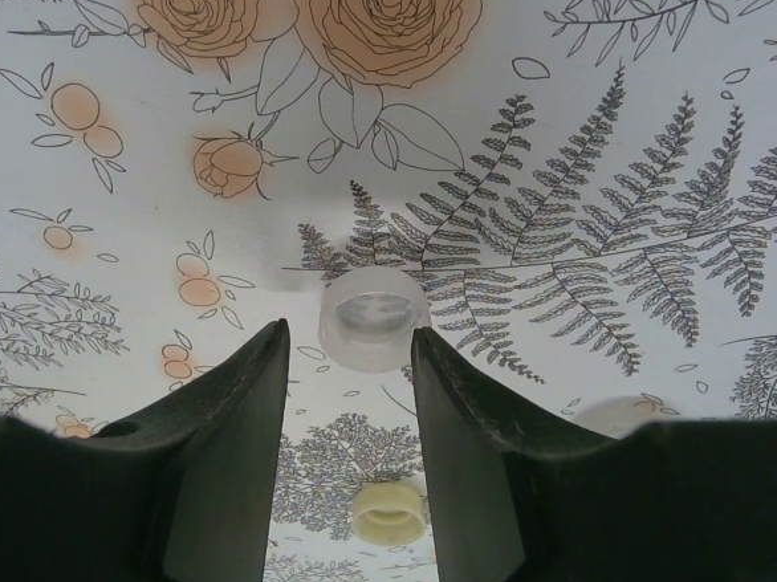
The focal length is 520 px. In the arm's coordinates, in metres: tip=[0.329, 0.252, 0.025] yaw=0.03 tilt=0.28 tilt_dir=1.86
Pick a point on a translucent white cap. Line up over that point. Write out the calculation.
Translucent white cap: at (374, 308)
Going straight down, the gripper lands at: (349, 329)
Offset right in the picture ≈ 0.007 m
Offset up in the picture ≈ 0.006 m
Picture right, in the arm's axes = (cos(yaw), sin(yaw)) = (cos(0.03), sin(0.03)) = (1.000, 0.030)
Picture up, in the arm's axes = (-sin(yaw), cos(yaw)) = (-0.030, 1.000)
Move = offset right * picture right + offset up * picture up = 0.007 * (1.000, 0.030) + 0.006 * (-0.030, 1.000) = (0.007, 0.006) m
Goal = tip + move = (0.329, 0.252) + (0.007, 0.006) = (0.336, 0.258) m
Length of the move = sqrt(0.007^2 + 0.006^2) = 0.009 m
Already lined up (within 0.02 m)? 0.009 < 0.02, so yes
